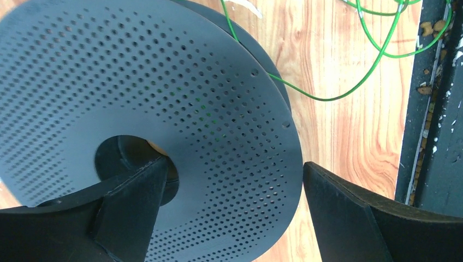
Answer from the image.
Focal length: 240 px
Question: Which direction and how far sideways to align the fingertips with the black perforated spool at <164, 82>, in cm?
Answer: Left: 3.6 centimeters

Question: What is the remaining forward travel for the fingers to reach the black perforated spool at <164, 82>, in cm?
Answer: 1.5 centimeters

